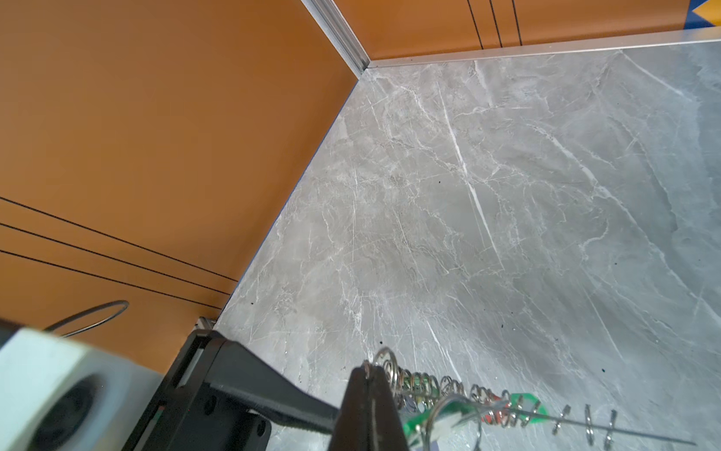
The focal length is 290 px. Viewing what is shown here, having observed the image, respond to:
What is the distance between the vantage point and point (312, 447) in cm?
40.9

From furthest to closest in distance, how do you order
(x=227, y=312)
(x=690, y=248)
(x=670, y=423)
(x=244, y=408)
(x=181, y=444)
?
(x=227, y=312) → (x=690, y=248) → (x=670, y=423) → (x=244, y=408) → (x=181, y=444)

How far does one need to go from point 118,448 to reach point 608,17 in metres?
0.636

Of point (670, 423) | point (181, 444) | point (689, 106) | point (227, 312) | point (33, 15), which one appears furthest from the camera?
point (227, 312)

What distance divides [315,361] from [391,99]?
1.633ft

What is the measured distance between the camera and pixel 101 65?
0.474 meters

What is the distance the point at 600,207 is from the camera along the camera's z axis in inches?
12.48

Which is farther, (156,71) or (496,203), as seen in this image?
(156,71)

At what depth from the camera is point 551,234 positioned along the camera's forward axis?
0.336 m

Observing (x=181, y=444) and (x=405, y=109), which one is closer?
(x=181, y=444)

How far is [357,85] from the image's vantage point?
2.367 ft

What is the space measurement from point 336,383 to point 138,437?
0.325m

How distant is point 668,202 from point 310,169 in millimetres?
599

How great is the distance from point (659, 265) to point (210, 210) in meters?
0.722

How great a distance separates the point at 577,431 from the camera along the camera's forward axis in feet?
0.864

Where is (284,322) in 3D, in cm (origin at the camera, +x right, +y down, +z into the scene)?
(-13.6, 16.3, 53.5)

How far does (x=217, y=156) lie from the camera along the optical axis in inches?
24.50

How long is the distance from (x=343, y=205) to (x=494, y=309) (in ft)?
1.061

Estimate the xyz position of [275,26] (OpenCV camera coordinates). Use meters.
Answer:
(-0.183, -0.405, 0.621)

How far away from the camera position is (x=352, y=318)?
0.454 meters

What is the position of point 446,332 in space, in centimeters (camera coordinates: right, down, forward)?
(10.8, 12.3, 36.3)

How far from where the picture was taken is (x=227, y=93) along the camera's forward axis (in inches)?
23.63

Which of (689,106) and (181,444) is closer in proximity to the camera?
(181,444)
